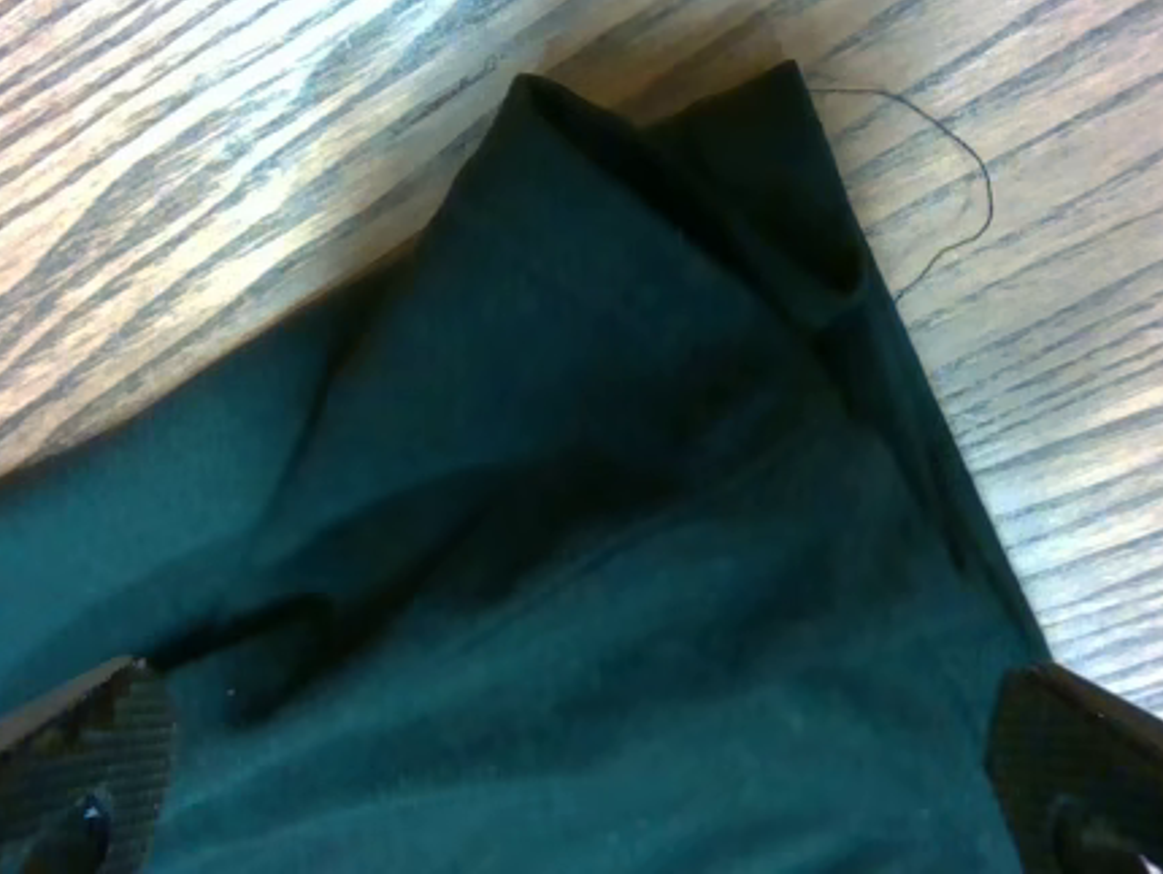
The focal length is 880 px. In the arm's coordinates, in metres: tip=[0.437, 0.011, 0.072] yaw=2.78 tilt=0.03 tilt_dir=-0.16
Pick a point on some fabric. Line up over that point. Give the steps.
Fabric: at (542, 553)
Where the gripper would land: (594, 411)
Error right in the picture ≈ -0.009 m
Error up in the picture ≈ -0.029 m
Picture right, in the arm's axes = (cos(yaw), sin(yaw)) = (cos(2.78), sin(2.78)) = (-0.935, 0.354)
Picture up, in the arm's axes = (-sin(yaw), cos(yaw)) = (-0.354, -0.935)
Move = error right · picture right + error up · picture up = -0.009 · (-0.935, 0.354) + (-0.029) · (-0.354, -0.935) = (0.019, 0.024) m
Target = tip + move = (0.437, 0.011) + (0.019, 0.024) = (0.456, 0.035) m
Length of the move = √(0.019² + 0.024²) = 0.031 m
Lined up before moving (within 0.02 m)? 0.031 ≥ 0.02, so no
